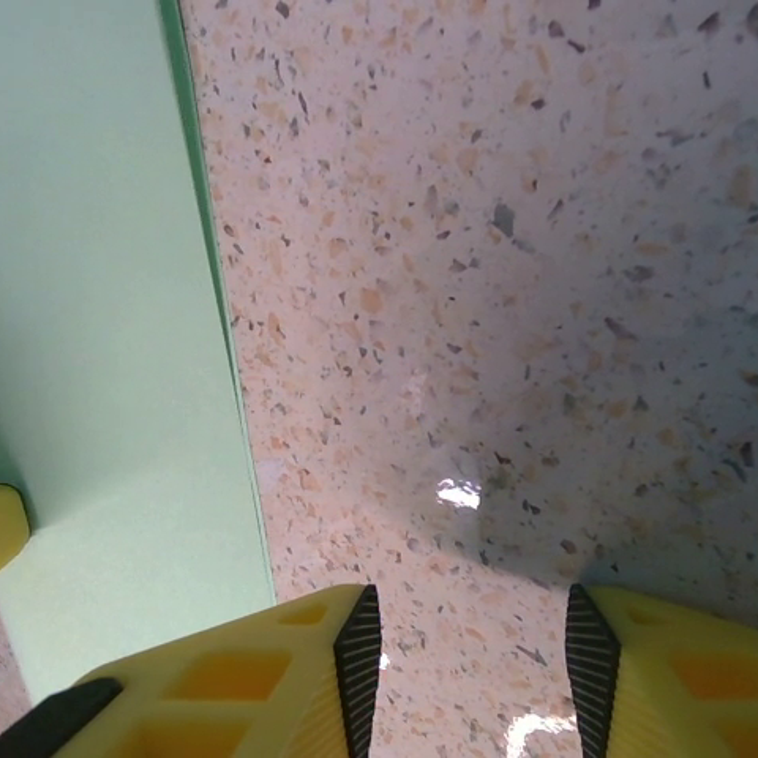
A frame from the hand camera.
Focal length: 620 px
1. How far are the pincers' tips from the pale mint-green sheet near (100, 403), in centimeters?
11.2 centimeters.
